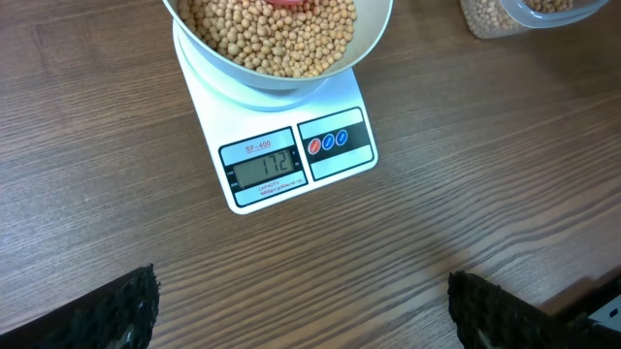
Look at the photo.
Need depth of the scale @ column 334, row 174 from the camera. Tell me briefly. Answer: 301 mm, roughly.
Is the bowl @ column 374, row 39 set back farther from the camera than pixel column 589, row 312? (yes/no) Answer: No
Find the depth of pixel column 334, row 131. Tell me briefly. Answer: Estimated at 299 mm.
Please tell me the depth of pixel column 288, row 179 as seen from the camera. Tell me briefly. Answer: 287 mm or so.
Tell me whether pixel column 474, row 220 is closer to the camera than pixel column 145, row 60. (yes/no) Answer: No
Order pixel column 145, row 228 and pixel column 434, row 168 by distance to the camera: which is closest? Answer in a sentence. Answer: Pixel column 145, row 228 is in front.
